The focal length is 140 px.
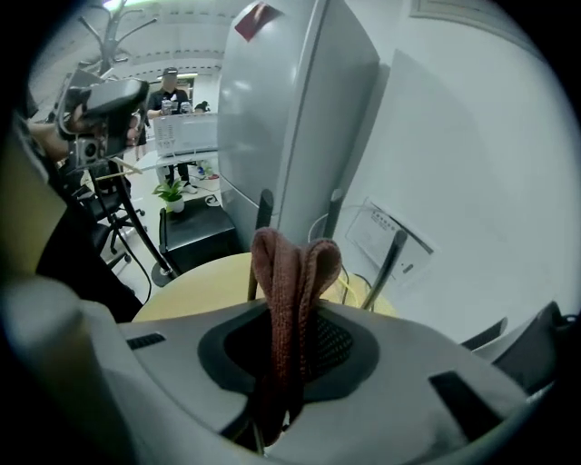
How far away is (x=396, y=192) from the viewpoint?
0.395 meters

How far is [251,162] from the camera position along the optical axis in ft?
1.499

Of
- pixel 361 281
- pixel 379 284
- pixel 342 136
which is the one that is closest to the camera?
pixel 379 284

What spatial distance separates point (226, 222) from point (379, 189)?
0.732 meters

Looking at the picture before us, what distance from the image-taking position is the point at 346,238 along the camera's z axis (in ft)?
2.049

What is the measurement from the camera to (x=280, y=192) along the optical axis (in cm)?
45.1

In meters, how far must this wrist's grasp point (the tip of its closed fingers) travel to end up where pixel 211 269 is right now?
0.224

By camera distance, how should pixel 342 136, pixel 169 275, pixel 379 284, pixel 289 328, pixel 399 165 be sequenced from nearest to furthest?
1. pixel 289 328
2. pixel 379 284
3. pixel 399 165
4. pixel 342 136
5. pixel 169 275

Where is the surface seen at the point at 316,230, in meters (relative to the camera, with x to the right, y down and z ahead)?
(0.177, 0.005, 0.946)

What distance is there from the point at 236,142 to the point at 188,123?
473 millimetres

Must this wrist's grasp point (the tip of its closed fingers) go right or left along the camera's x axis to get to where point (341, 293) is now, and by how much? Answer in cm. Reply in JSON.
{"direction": "right", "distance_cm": 11.7}

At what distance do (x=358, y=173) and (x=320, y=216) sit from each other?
16.53 inches

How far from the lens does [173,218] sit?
63.5 centimetres

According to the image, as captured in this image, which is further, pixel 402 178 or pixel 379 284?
pixel 402 178

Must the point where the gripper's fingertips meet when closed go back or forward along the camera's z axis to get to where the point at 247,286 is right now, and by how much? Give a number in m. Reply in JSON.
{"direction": "forward", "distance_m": 0.145}

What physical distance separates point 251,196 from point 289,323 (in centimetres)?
52.2

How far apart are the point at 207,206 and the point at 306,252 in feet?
2.866

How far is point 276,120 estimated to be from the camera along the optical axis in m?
0.313

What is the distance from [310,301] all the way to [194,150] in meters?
1.034

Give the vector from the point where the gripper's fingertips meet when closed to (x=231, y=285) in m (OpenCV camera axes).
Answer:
(-0.111, 0.057, 0.138)

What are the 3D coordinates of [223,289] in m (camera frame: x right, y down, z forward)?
(-0.130, 0.115, 0.235)

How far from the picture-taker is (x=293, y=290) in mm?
80

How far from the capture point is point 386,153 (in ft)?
1.248

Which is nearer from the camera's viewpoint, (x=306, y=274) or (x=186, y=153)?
(x=306, y=274)

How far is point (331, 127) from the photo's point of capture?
434 millimetres

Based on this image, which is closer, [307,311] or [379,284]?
[307,311]

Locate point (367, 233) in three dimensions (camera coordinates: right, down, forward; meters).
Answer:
(0.315, 0.018, 0.522)
